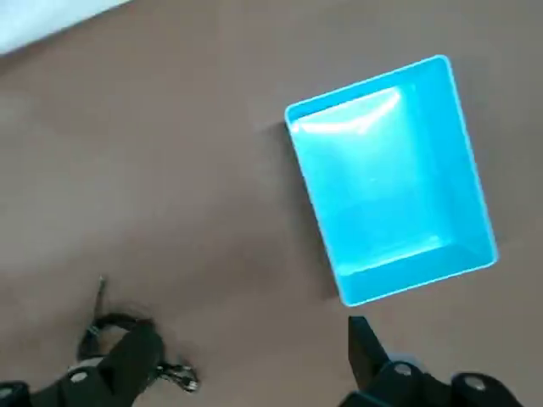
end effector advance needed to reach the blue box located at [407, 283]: 36 centimeters
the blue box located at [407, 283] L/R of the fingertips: right
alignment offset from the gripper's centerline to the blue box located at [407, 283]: 22 centimeters to the right, 11 centimeters down
